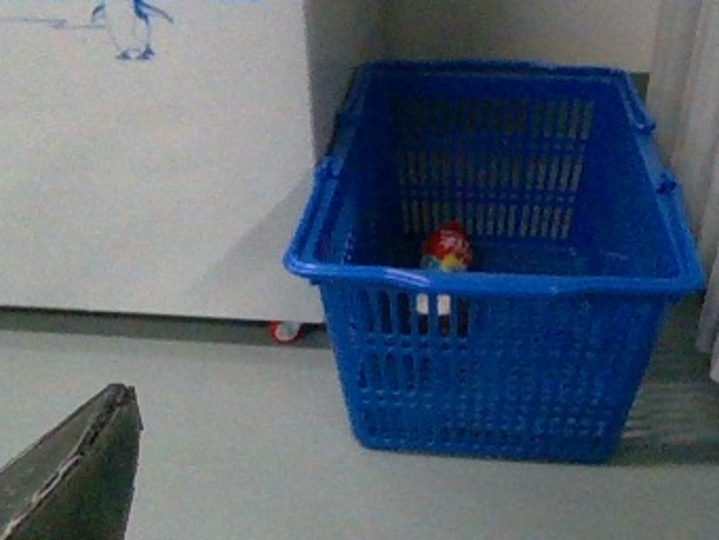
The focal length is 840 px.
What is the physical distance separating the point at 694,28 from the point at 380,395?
0.55 metres

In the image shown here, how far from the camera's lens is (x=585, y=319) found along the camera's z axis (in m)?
0.72

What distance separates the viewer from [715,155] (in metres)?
0.87

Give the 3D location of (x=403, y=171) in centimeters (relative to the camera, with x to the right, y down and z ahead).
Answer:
(5.7, -12.4, 105.5)

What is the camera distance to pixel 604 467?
2.710 feet

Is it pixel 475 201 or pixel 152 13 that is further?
pixel 475 201

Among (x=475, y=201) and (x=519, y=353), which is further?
(x=475, y=201)

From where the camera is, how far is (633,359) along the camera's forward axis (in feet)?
2.42

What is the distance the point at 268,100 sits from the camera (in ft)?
2.57

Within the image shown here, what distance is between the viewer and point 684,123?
942 millimetres

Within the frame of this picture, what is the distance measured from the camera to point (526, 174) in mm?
1039

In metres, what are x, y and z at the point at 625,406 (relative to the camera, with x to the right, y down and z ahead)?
(0.247, 0.126, 0.773)

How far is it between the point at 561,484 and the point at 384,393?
0.637ft

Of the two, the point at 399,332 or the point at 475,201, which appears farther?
the point at 475,201

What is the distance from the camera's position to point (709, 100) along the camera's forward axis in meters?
0.87

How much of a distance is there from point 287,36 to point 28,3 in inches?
9.19

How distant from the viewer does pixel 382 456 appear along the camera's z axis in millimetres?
847

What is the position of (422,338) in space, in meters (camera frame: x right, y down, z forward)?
(0.057, 0.061, 0.754)

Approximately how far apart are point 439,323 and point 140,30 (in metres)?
0.38

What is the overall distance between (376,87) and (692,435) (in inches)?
20.01

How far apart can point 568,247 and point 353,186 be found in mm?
359
